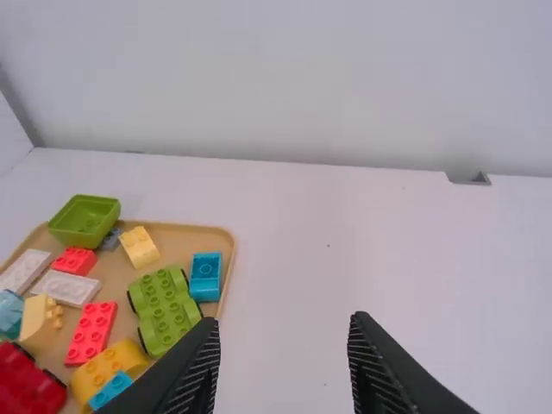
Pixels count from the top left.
Q: Tell me the along-axis distance from the gripper's tips to the red brick located at column 90, row 333. (Unit: meters) Round it.
A: 0.17 m.
Q: Tell me the along-axis distance from the gripper's tips to the pale yellow brick located at column 139, row 246. (Unit: meters) Round it.
A: 0.27 m.
Q: Tell me the along-axis distance from the gripper's tips to the blue brick located at column 205, row 276. (Unit: meters) Round it.
A: 0.23 m.
